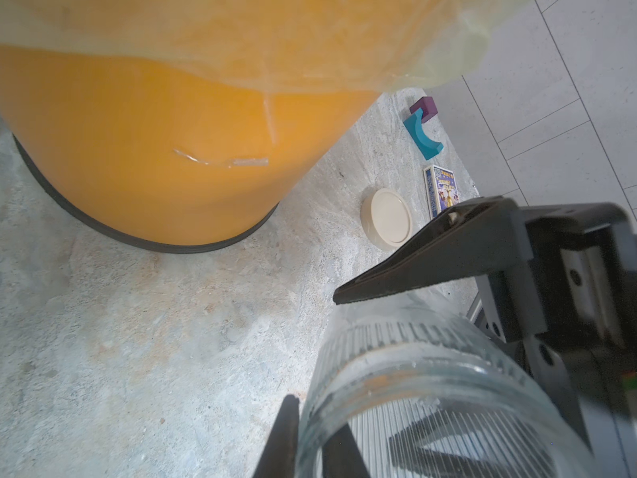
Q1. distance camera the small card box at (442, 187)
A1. 46.2 centimetres

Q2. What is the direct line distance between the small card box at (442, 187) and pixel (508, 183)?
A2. 21.3 centimetres

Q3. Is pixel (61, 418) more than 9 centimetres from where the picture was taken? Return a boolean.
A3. true

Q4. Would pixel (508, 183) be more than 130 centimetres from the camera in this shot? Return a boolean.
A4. false

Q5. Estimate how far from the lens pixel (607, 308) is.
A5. 9.5 centimetres

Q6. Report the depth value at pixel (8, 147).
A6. 18.9 centimetres

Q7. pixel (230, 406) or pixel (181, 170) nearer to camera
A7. pixel (181, 170)

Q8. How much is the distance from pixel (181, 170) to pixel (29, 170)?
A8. 17.4 centimetres

